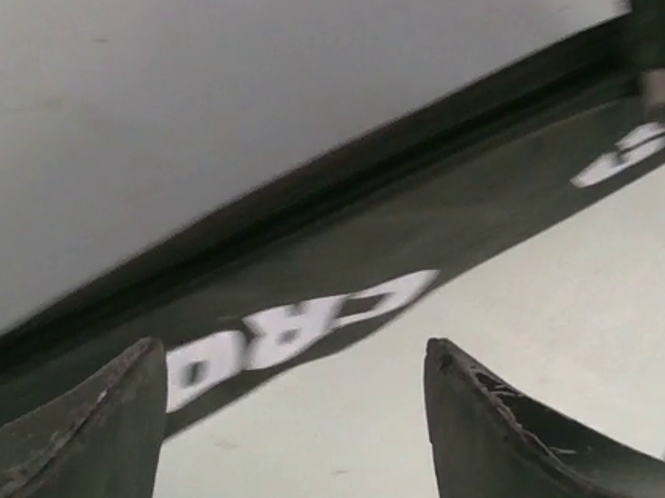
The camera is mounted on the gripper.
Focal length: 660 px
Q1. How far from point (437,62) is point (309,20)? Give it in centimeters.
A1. 8.5 centimeters.

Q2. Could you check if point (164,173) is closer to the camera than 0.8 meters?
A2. Yes.

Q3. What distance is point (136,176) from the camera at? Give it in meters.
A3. 0.407 meters.

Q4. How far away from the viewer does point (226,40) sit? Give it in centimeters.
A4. 42.1 centimeters.

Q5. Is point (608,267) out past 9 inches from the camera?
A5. Yes.

